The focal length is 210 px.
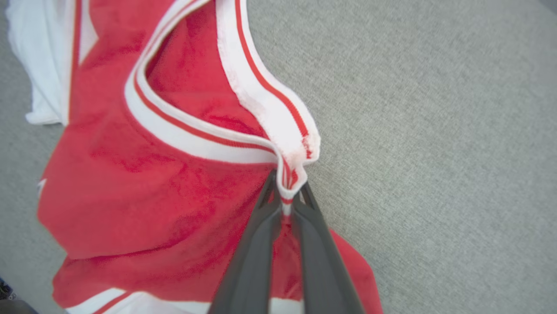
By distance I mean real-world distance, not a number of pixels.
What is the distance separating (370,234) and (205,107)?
0.426ft

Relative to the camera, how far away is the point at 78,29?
0.420 ft

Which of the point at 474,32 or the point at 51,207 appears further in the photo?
the point at 474,32

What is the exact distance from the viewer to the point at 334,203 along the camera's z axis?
136 mm

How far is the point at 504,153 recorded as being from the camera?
0.14 m

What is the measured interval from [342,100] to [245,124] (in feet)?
0.22

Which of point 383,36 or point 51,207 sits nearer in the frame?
point 51,207

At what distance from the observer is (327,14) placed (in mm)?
146

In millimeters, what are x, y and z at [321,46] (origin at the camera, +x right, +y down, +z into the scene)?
(30, -74, 143)

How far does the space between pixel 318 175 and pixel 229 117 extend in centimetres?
6.6

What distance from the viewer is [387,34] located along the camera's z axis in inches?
5.78

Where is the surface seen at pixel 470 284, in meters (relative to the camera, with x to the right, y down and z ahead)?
(0.130, 0.086, 0.137)

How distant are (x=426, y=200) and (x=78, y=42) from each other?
0.802 feet

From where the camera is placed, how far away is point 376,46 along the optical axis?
0.14 meters

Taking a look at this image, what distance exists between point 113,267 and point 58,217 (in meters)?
0.04

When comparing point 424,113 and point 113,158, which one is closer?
point 113,158

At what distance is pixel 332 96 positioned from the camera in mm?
141

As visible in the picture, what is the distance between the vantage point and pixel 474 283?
0.450 feet

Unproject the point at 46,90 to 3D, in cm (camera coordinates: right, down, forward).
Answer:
(-14.3, -4.1, 12.6)

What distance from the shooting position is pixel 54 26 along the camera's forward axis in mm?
127

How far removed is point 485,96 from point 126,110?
0.783 ft
